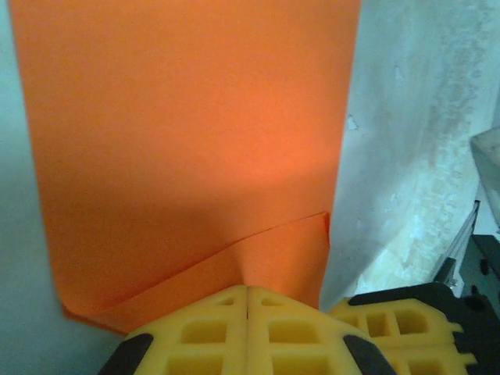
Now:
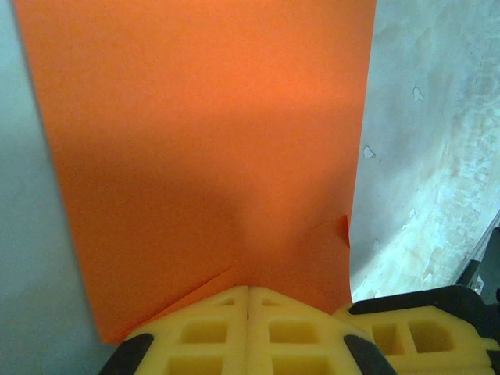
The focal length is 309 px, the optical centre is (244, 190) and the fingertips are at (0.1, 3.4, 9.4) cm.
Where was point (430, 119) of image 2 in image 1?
[410, 102]
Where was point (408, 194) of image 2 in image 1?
[390, 176]
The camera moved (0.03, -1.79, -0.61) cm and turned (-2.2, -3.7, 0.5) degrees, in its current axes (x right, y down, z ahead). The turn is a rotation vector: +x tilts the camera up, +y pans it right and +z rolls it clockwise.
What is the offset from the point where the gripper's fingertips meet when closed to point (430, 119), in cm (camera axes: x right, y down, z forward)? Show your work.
In image 1: (410, 102)
Lens distortion: small
With the camera's turn undone = (410, 102) rotated by (2.2, 3.7, -0.5) degrees = (438, 84)
Shift in y = 84 - 119 = -35 px
Pixels from centre = 84 - 190 = -106 px
Depth = (focal length * move down - pixels from centre * move ahead) / shift = (309 * (-1.79) - (-106) * (-0.61)) / (-35) = (-553.11 - 64.66) / (-35) = -617.77 / (-35) = 17.7 cm
Right of the camera = (x - centre x) * depth / focal length = (430 - 244) * 17.7 / 309 = 10.7 cm
Down from the camera = (y - centre y) * depth / focal length = (119 - 190) * 17.7 / 309 = -4.1 cm
Offset = (right, down, depth) - fingertips = (10.7, -4.1, 17.7) - (0.1, 3.4, 9.4) = (10.6, -7.5, 8.3) cm
Is that point where the fingertips would close? no
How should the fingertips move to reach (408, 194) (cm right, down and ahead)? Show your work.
In image 1: (390, 176)
Lens distortion: small
With the camera's turn undone = (390, 176) rotated by (2.2, 3.7, -0.5) degrees = (415, 162)
Shift in y = 162 - 194 = -32 px
Pixels from centre = 162 - 190 = -28 px
Depth = (focal length * move down - pixels from centre * move ahead) / shift = (309 * (-1.79) - (-28) * (-0.61)) / (-32) = (-553.11 - 17.08) / (-32) = -570.19 / (-32) = 17.8 cm
Right of the camera ~ 9.6 cm
Down from the camera ~ 0.3 cm
Offset = (right, down, depth) - fingertips = (9.6, 0.3, 17.8) - (0.1, 3.4, 9.4) = (9.5, -3.1, 8.4) cm
Is that point where the fingertips would close? no
